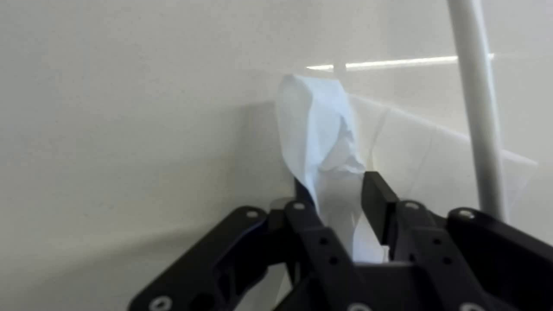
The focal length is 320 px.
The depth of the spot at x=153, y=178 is 16.8 centimetres.
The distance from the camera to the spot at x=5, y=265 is 16.6 centimetres.
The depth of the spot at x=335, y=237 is 9.9 centimetres.
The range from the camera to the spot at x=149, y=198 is 17.1 centimetres.
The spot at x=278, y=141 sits 17.7 centimetres from the camera.
